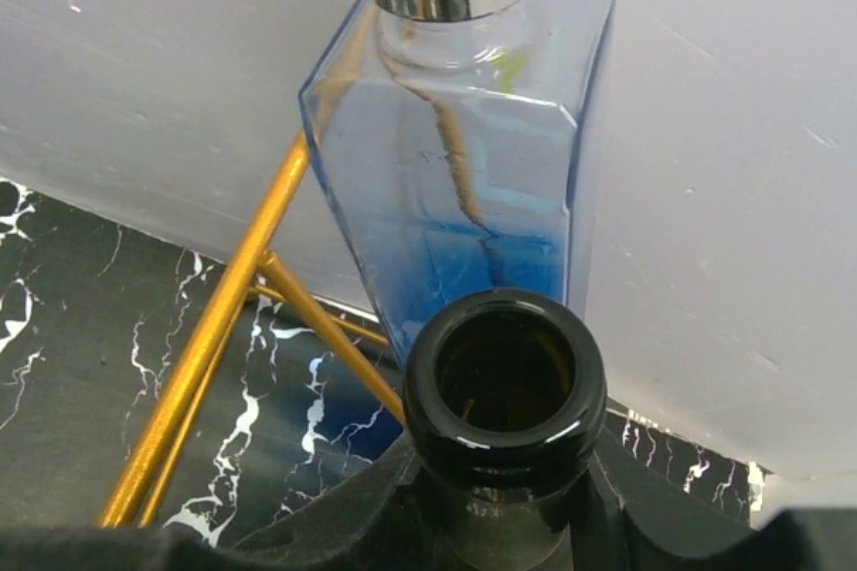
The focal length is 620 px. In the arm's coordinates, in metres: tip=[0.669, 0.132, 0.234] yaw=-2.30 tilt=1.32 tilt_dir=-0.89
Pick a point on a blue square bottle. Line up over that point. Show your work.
Blue square bottle: at (449, 91)
Spot straight below the gripper: (299, 517)
Error right in the picture ≈ -0.038 m, after correcting for the viewing angle (in raw pixels, the point is right of the landing spot)
Error up in the picture ≈ 0.050 m
Picture right, in the arm's axes = (cos(yaw), sin(yaw)) = (cos(-2.30), sin(-2.30)) = (-0.666, -0.746)
Picture up, in the arm's axes = (-sin(yaw), cos(yaw)) = (0.746, -0.666)
Move = error right · picture right + error up · picture up = -0.038 · (-0.666, -0.746) + 0.050 · (0.746, -0.666) = (0.063, -0.005) m
Target = tip + move = (0.669, 0.132) + (0.063, -0.005) = (0.732, 0.127) m
Length of the move = √(0.063² + (-0.005)²) = 0.063 m
Lined up to begin with (within 0.02 m)? 0.063 ≥ 0.02, so no
